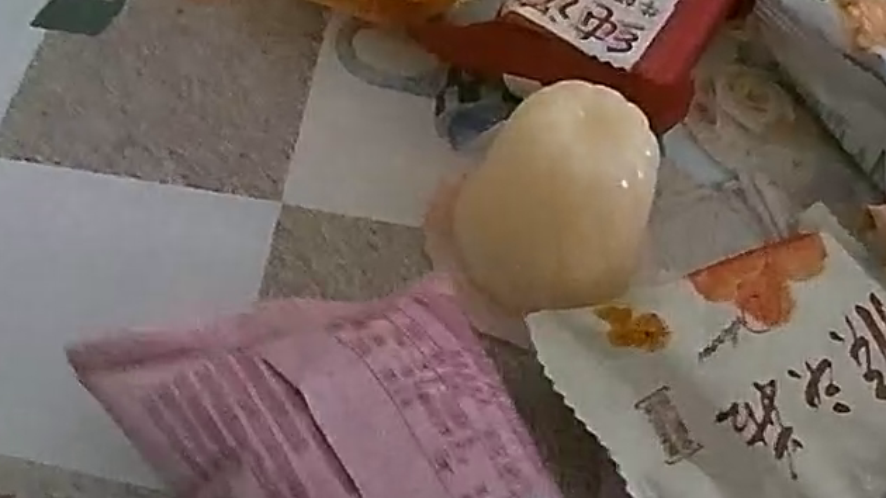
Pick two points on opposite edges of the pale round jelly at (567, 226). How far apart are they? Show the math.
Actual span ≈ 3.8 cm
Edges: (483, 142), (629, 288)
Span in pixels = √((629 - 483)² + (288 - 142)²) = 206 px
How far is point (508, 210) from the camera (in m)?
0.149
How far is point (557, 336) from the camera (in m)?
0.147
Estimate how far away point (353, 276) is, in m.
0.165
